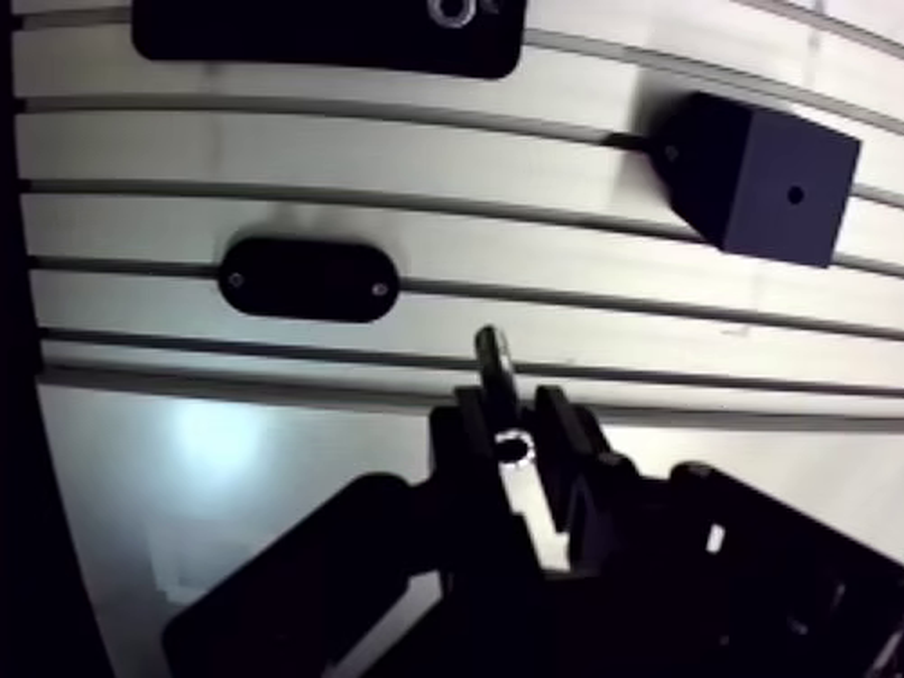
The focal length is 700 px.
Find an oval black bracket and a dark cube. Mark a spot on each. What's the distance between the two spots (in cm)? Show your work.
Oval black bracket: at (309, 280), depth: about 38.5 cm
Dark cube: at (762, 170), depth: about 29.8 cm
Offset in the image plane: about 23.4 cm
Depth offset = 38.5 - 29.8 = 8.7 cm
Distance = sqrt(offset in the image plane^2 + depth offset^2) = sqrt(23.4^2 + 8.7^2) = 25.0 cm
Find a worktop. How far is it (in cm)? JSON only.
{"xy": [345, 170], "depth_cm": 37.2}
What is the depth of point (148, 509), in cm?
46.9
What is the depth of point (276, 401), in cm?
43.0
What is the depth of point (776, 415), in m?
0.45
